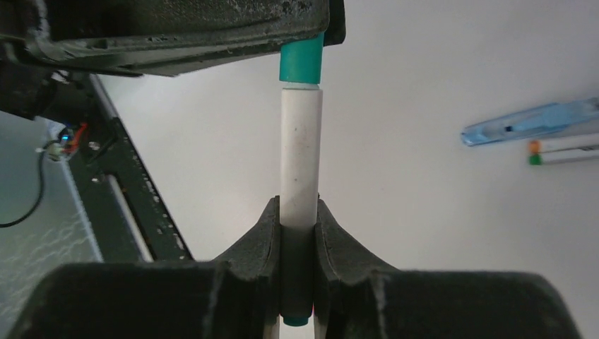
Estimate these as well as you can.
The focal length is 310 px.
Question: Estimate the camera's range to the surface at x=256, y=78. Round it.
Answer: Close to 16 in.

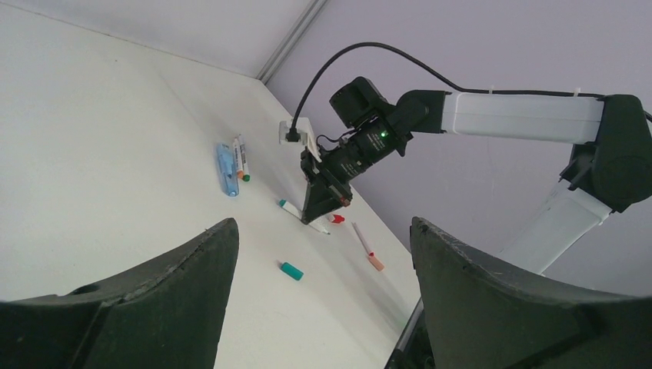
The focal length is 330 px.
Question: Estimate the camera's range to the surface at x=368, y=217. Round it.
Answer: Close to 31 in.

